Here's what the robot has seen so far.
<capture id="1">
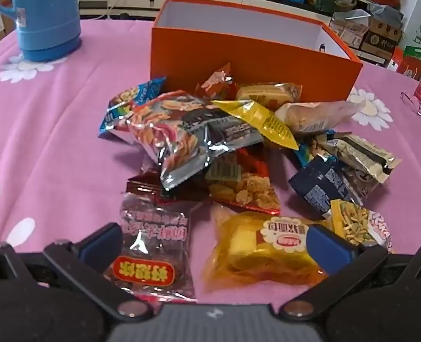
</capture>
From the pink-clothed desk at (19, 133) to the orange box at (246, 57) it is 12 in.
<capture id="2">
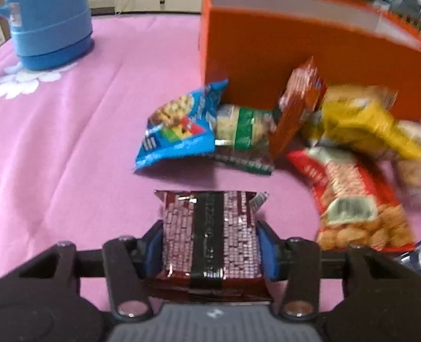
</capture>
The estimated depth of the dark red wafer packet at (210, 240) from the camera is 5 in.
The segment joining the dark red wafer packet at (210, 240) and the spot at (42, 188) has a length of 6 in.
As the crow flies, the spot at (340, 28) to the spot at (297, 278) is 9 in.
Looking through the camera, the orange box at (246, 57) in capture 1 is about 13 in away.
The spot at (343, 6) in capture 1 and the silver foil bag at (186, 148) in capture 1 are 72 in apart.
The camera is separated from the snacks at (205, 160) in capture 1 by 9 in.
